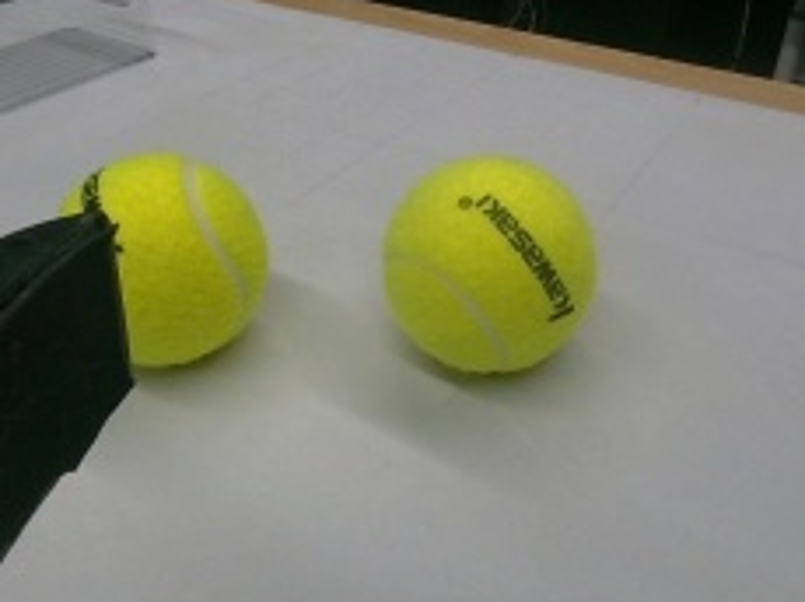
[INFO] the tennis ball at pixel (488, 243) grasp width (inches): 2.4
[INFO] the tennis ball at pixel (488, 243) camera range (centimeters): 20.7
